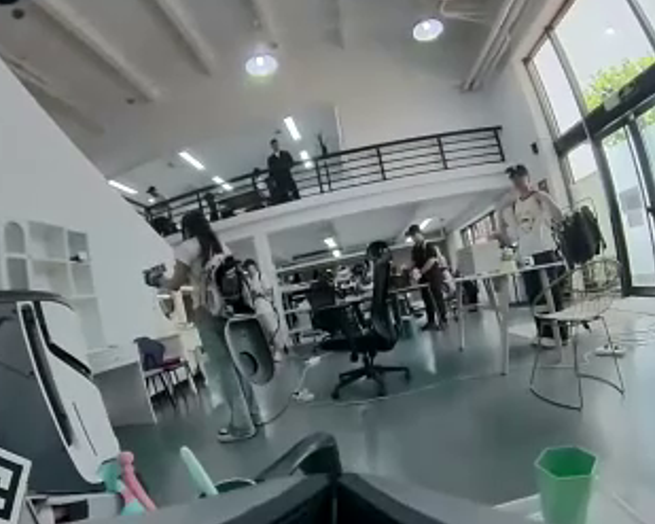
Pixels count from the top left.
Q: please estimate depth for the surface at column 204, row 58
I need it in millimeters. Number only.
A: 5435
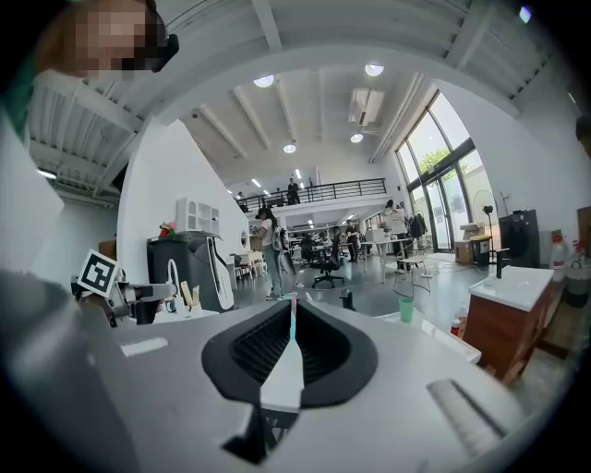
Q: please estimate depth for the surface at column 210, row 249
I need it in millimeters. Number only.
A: 1198
